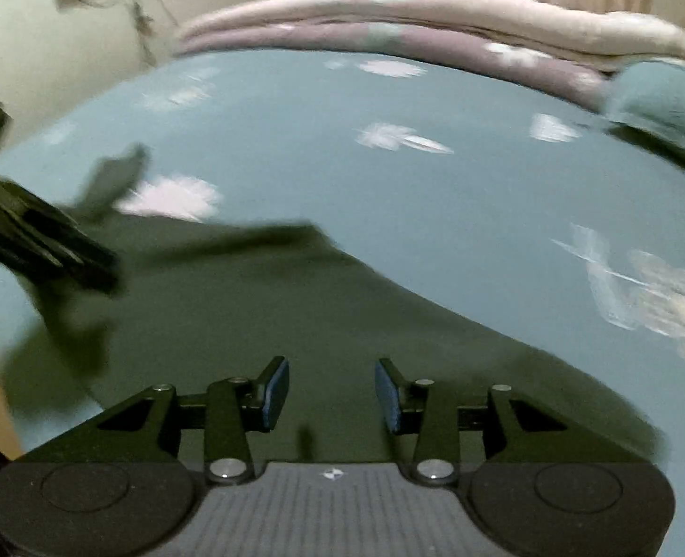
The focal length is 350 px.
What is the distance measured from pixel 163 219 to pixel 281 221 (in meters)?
0.135

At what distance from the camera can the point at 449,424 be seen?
0.070m

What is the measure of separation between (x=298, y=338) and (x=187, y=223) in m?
0.185

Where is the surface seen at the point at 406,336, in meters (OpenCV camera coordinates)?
(0.043, 0.038, 0.230)

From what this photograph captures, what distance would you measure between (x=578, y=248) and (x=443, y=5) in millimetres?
731

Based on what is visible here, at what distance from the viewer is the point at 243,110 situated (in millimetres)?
553

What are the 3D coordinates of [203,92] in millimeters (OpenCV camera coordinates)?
(-318, -428, 677)

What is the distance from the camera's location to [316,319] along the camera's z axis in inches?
9.54

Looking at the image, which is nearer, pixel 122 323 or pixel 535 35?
pixel 122 323

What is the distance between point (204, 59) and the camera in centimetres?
101.4

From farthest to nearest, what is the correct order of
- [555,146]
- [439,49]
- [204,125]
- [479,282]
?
[439,49] → [204,125] → [555,146] → [479,282]

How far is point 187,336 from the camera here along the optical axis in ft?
0.779

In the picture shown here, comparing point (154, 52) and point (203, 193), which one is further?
point (154, 52)

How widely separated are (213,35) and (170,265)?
1.305 metres

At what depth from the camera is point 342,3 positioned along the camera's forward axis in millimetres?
770

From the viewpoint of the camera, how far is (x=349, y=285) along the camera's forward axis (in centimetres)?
25.8

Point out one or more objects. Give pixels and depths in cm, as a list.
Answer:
- folded blanket (439, 12): 66.1 cm

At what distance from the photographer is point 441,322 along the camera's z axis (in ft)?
0.771
